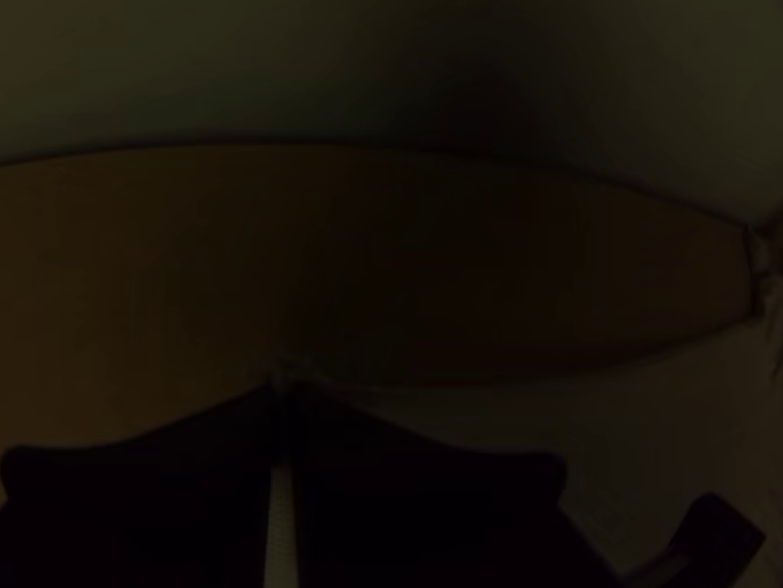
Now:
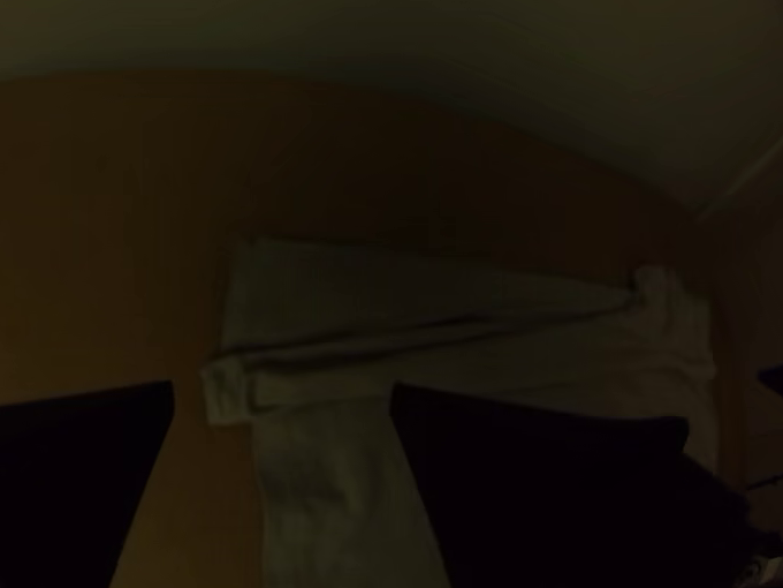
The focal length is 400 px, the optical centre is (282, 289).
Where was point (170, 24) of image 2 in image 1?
[93, 65]
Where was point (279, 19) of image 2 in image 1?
[313, 24]
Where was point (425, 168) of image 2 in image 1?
[591, 339]
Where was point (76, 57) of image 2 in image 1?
out of view
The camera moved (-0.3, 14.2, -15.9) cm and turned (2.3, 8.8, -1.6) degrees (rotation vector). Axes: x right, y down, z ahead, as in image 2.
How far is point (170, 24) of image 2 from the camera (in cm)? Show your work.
Same point in image 1: (93, 65)
Lens distortion: too large to triangulate
Estimated depth ≈ 29.3 cm
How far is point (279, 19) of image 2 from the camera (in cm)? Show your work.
Same point in image 1: (313, 24)
Lens distortion: too large to triangulate
Estimated depth ≈ 30.1 cm
